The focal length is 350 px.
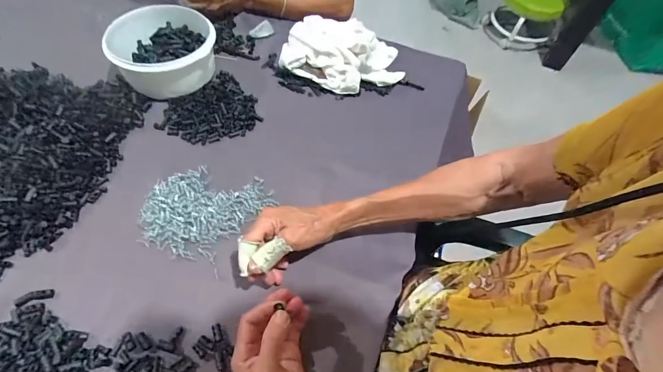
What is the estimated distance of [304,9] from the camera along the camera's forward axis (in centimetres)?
69.7

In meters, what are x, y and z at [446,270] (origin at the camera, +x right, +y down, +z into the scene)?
(0.132, 0.098, 0.413)

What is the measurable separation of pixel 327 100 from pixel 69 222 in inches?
16.42

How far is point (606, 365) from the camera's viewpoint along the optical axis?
0.169 metres

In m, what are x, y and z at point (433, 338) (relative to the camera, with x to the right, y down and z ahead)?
(0.090, 0.134, 0.314)

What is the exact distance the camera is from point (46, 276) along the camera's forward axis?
0.390 meters

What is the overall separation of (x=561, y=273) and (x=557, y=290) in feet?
0.057

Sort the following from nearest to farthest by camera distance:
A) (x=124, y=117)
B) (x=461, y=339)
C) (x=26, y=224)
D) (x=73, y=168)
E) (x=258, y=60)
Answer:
(x=461, y=339)
(x=26, y=224)
(x=73, y=168)
(x=124, y=117)
(x=258, y=60)

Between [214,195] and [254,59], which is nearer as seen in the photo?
[214,195]

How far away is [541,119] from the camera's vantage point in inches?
67.77

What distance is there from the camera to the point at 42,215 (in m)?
0.411

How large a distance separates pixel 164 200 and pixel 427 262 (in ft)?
1.225

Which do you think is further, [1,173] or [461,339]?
[1,173]

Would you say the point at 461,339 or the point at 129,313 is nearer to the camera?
the point at 461,339

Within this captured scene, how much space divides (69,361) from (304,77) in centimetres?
50.4

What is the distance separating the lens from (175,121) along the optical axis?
1.728 feet

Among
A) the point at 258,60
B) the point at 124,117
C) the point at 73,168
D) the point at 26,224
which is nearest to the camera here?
the point at 26,224

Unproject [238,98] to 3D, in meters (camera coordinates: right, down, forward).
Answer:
(-0.150, -0.142, 0.558)

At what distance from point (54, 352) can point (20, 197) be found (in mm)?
194

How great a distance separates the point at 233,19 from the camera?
0.685 m

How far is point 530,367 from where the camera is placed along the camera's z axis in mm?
233

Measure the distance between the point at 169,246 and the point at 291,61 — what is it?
0.361 meters

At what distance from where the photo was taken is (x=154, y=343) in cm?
36.2
